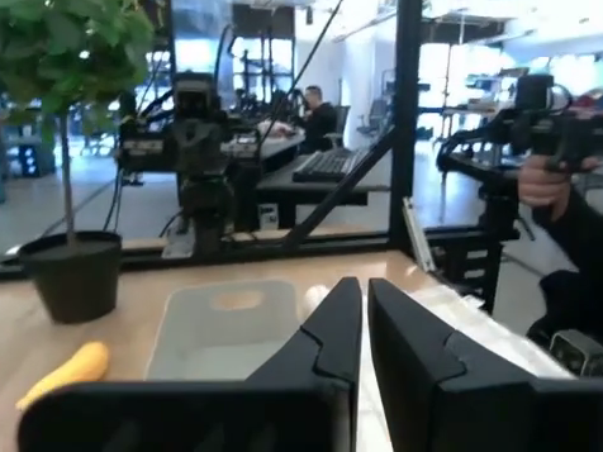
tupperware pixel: (224, 328)
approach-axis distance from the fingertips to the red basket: Not found
